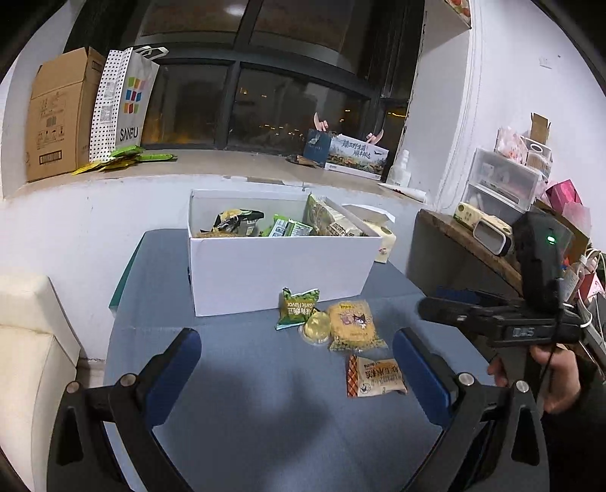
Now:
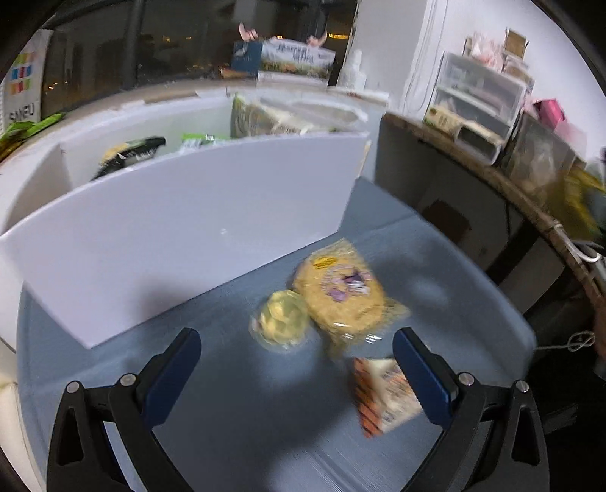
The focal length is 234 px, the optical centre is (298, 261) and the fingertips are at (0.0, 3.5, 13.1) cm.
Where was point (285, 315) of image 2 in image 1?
[318, 325]
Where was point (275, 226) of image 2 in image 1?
[324, 280]
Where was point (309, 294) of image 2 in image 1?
[332, 317]
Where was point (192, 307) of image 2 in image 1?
[269, 313]
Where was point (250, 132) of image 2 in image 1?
[316, 222]
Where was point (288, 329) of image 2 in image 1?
[318, 332]
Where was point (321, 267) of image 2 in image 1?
[344, 308]
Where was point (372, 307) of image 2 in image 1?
[364, 333]
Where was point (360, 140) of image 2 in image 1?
[379, 239]
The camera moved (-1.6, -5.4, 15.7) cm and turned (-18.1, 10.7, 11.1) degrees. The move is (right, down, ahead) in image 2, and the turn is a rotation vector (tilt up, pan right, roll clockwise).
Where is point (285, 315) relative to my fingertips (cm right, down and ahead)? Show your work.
Match in image 1: (318, 325)
Lens distortion: small
Corrected for the turn = (318, 325) rotated by (18.1, -10.7, -11.1) degrees = (279, 249)
Parallax in y = 249 - 315 = -66 px
Pixels from centre = 249 - 261 = -12 px
Depth = (focal length * move down - pixels from centre * move ahead) / parallax = (234 * (-5.4) - (-12) * 15.7) / (-66) = (-1263.6 - (-188.4)) / (-66) = -1075.2 / (-66) = 16.3 cm
Right of the camera = (x - centre x) * depth / focal length = (285 - 298) * 16.3 / 234 = -0.9 cm
Down from the camera = (y - centre y) * depth / focal length = (315 - 261) * 16.3 / 234 = 3.8 cm
From the fingertips = (right, down, depth) - fingertips = (-0.9, 3.8, 16.3) - (0.0, 3.5, 13.1) = (-0.9, 0.3, 3.2) cm
Between the fingers? no
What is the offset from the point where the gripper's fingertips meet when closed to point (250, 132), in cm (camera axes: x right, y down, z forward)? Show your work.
Match in image 1: (316, 222)
Lens distortion: too large to triangulate
Estimated depth: about 25.2 cm
Right of the camera: about -6.0 cm
Down from the camera: about -16.0 cm
From the fingertips = (right, down, depth) - fingertips = (-6.0, -16.0, 25.2) - (0.0, 3.5, 13.1) = (-6.0, -19.5, 12.1) cm
Between the fingers? no
